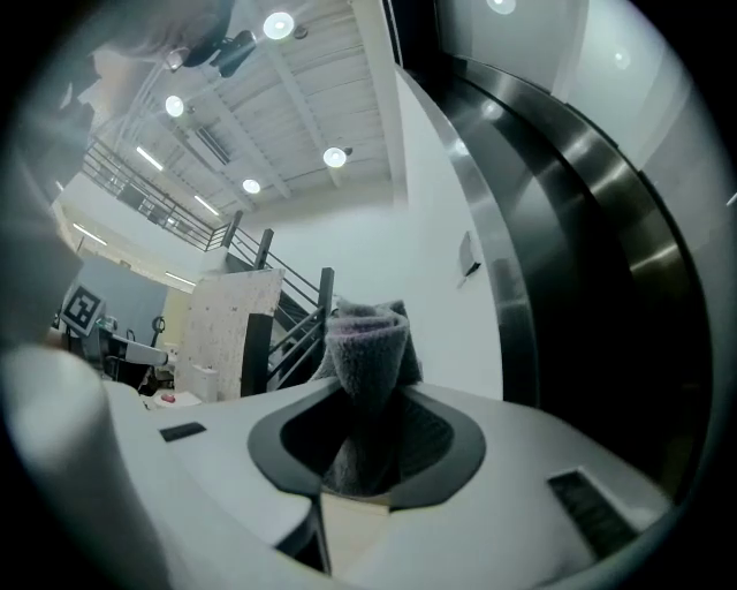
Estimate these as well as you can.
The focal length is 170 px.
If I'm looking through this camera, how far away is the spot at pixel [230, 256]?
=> 3371 millimeters.
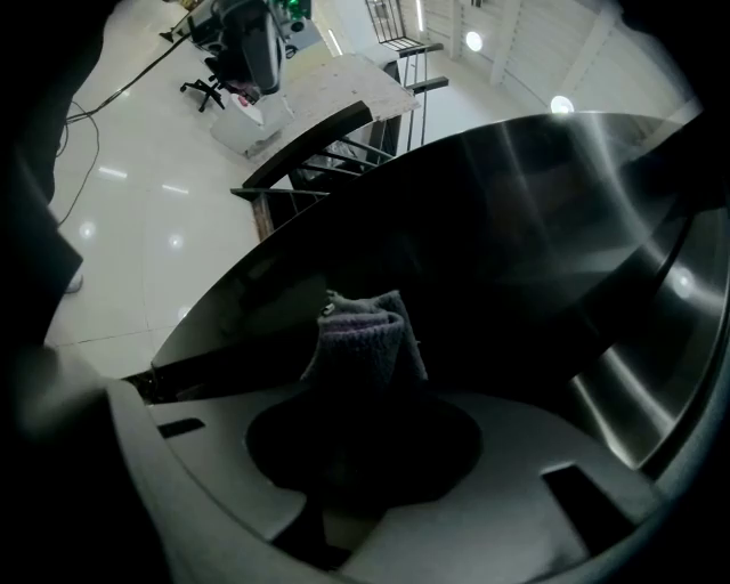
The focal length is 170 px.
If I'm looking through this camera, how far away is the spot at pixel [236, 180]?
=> 1214 millimeters.
